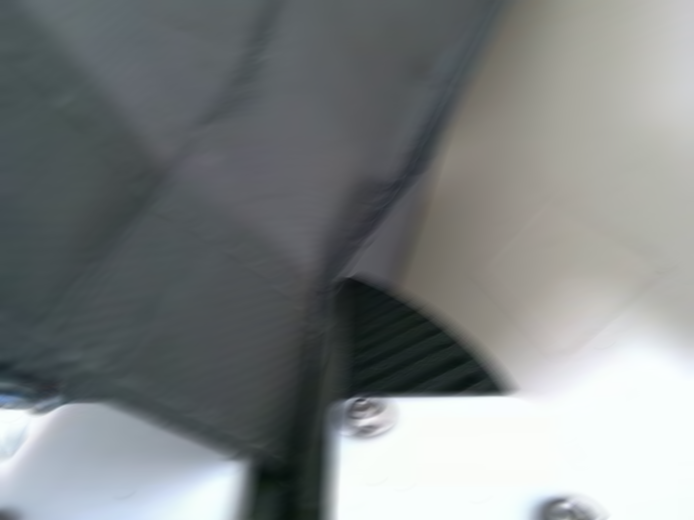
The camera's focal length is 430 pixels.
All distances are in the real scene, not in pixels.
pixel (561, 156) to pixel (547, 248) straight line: 5.0 cm
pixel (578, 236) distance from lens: 18.8 cm
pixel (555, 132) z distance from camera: 21.8 cm
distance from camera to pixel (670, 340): 14.9 cm
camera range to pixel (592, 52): 22.0 cm
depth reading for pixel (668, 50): 19.1 cm
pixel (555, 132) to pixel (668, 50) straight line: 5.5 cm
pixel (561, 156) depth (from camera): 21.0 cm
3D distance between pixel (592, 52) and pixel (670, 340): 15.5 cm
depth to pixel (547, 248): 19.7 cm
